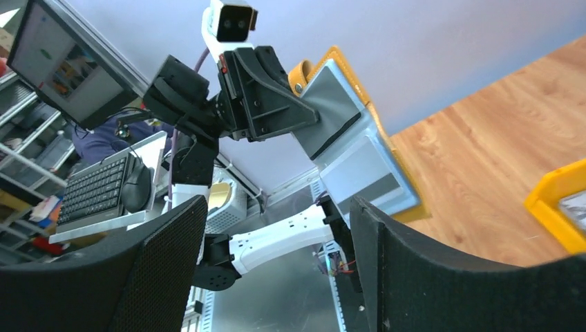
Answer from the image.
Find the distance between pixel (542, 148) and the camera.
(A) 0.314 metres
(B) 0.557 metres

B

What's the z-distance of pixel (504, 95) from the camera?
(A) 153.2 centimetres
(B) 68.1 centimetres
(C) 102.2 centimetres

B

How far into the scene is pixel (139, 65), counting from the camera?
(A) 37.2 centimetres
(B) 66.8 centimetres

B

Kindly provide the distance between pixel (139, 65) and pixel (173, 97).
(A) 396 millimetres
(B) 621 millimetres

A

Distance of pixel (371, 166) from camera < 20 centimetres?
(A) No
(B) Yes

A

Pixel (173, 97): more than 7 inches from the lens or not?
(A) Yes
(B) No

A

